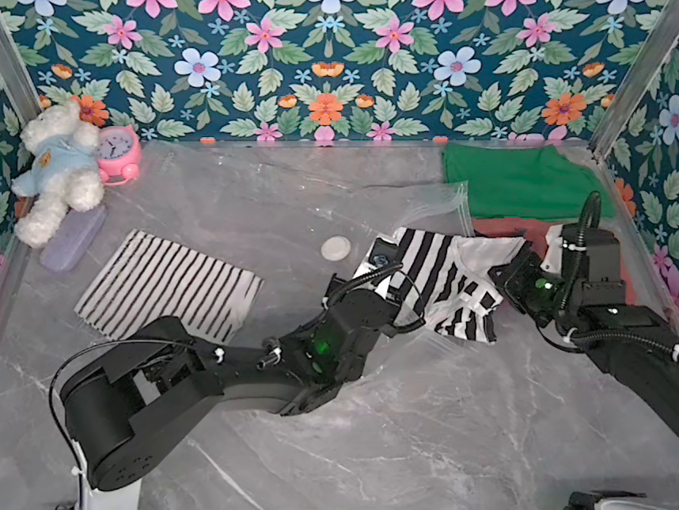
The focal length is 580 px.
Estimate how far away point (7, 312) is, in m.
0.999
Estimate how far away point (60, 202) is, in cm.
104.8
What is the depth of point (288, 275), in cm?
103.4
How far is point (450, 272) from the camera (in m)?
0.972
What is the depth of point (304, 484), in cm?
81.4
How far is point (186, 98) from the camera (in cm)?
117.1
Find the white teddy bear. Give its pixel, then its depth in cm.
(62, 173), 107.6 cm
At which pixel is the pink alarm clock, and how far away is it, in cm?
(117, 149), 118.9 cm
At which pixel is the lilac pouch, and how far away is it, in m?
(80, 229), 1.047 m
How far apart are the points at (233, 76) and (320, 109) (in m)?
0.192
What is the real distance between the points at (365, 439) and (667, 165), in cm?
74.0
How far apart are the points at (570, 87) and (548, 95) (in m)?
0.043
